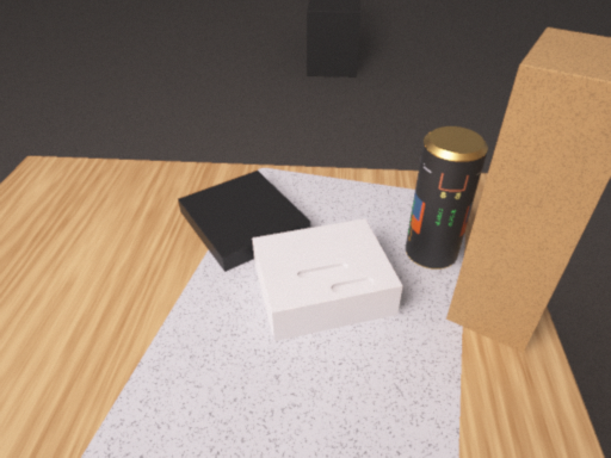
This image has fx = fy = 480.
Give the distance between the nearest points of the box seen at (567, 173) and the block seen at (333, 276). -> 43 millimetres
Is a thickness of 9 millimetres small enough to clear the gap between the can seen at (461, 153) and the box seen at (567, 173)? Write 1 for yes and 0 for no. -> 1
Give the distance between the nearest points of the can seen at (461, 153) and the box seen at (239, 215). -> 100 millimetres
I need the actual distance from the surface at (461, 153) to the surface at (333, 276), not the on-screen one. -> 147 millimetres
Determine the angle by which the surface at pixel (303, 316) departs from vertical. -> 0 deg
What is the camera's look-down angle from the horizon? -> 41 deg
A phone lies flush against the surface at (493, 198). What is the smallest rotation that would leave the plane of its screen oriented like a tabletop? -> 90 deg
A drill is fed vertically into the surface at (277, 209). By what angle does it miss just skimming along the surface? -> 90 deg
